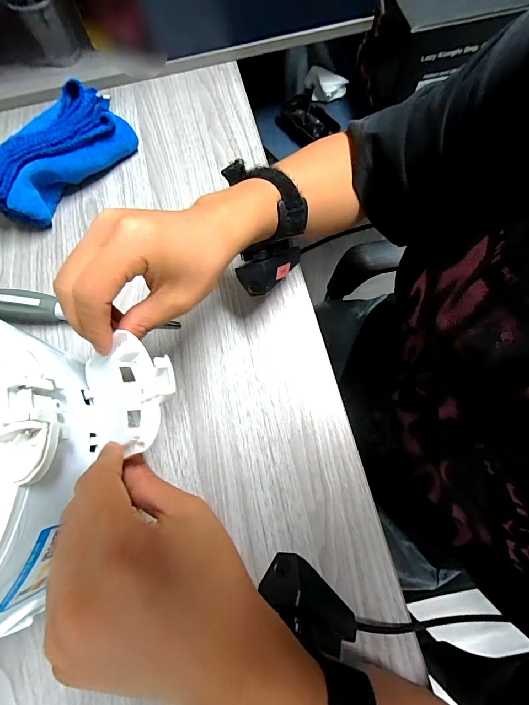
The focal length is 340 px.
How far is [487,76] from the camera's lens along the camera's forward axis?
0.697 ft

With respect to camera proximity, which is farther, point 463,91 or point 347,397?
point 347,397

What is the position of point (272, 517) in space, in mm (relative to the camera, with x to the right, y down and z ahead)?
(8, 147, 308)

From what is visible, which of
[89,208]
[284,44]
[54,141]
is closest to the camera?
[54,141]

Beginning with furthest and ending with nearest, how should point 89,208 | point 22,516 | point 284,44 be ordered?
point 284,44
point 89,208
point 22,516

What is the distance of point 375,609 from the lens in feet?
0.930

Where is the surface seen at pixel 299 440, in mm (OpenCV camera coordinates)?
(33, 84, 326)

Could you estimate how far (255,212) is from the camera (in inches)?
9.85

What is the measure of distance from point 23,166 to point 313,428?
16.06 inches

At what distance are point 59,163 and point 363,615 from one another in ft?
1.753

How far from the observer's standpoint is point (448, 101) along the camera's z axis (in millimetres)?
238

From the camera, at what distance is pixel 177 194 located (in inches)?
16.56

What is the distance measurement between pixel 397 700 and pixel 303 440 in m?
0.176

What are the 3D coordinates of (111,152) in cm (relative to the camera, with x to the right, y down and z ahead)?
(-18.5, -24.0, 41.3)

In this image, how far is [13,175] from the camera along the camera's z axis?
0.364 m

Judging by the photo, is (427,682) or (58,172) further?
(58,172)

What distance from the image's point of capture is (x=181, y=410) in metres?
0.340

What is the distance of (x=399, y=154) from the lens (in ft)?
0.915

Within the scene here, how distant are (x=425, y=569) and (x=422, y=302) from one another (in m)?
0.365

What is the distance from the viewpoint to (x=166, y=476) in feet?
1.069

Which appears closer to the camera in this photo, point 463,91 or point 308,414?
point 463,91

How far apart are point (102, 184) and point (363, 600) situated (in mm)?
522

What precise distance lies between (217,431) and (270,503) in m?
0.081
